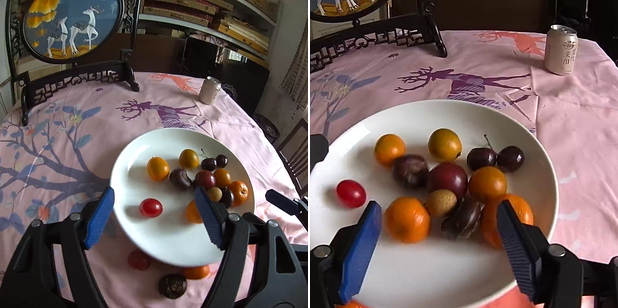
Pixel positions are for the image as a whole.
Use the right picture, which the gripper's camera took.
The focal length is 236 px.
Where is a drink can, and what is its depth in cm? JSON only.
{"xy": [561, 50], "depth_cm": 37.1}
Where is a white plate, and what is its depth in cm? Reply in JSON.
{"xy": [428, 294], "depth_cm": 16.1}
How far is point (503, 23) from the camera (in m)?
1.012
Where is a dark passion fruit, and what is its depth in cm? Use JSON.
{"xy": [410, 171], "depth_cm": 23.8}
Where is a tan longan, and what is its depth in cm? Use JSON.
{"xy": [441, 202], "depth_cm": 18.9}
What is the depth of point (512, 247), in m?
0.093
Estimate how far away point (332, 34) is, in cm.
48.0
